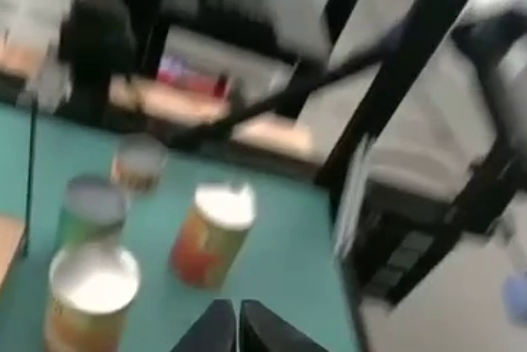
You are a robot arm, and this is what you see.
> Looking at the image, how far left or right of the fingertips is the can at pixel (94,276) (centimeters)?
Left by 8.7 cm.
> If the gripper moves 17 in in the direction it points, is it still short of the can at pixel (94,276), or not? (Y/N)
N.
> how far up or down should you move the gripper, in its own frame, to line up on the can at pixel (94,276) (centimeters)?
Down by 9.0 cm.
